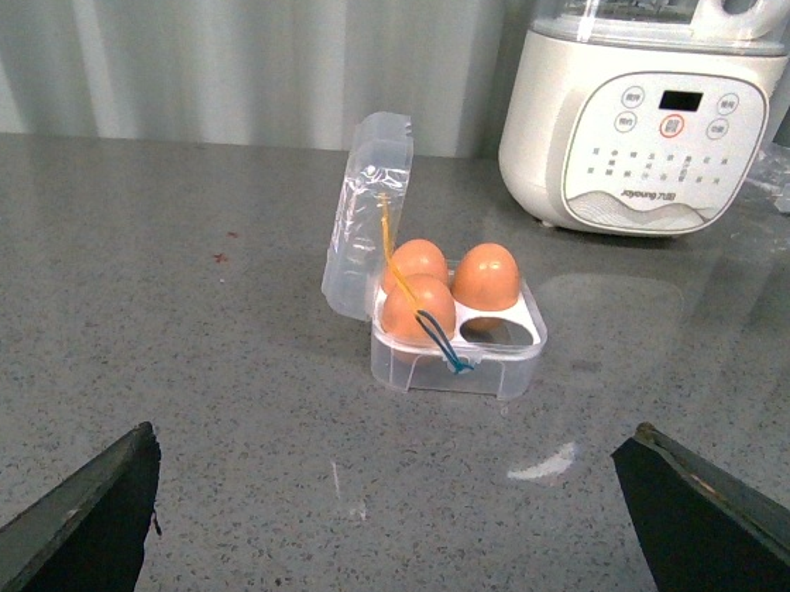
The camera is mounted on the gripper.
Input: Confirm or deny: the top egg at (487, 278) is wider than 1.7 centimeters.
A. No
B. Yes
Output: B. Yes
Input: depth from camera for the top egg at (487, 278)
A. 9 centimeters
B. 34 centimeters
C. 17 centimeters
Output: B. 34 centimeters
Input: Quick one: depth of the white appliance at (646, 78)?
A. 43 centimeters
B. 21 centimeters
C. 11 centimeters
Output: A. 43 centimeters
